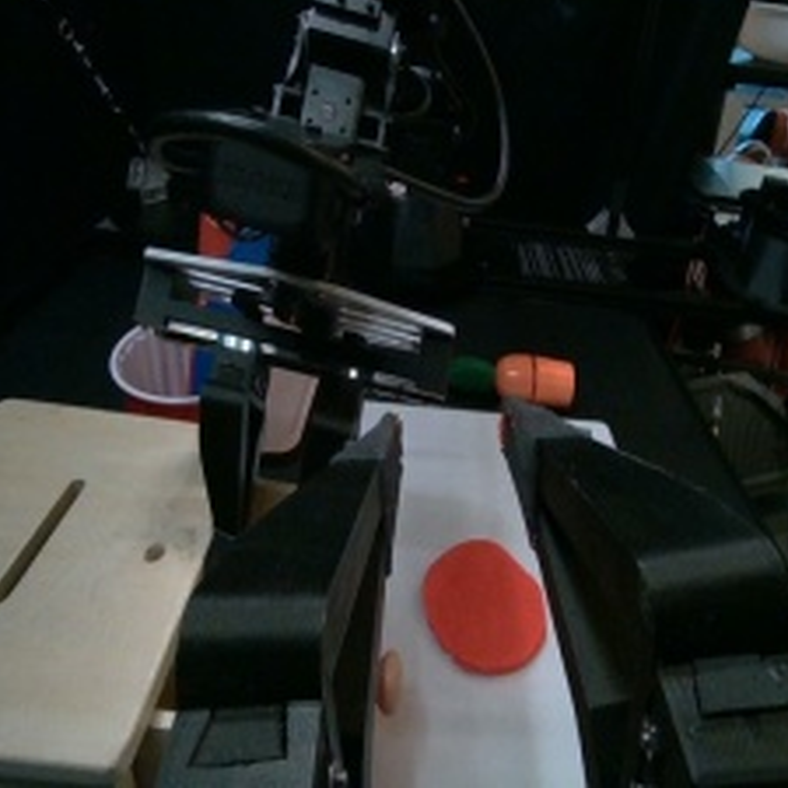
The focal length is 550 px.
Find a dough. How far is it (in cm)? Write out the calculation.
Pixel: (481, 607)
Opposite edges: (444, 651), (526, 569)
Apparent size = √((526 - 444)² + (651 - 569)²) = 116 px
Physical size ≈ 7.6 cm
Distance = focal length · physical size / apparent size = 550 · 7.6 / 116 = 36.0 cm
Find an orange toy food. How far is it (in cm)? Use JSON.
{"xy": [523, 376], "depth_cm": 53.1}
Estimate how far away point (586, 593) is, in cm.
11.2
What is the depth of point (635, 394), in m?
0.586
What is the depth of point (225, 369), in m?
0.238
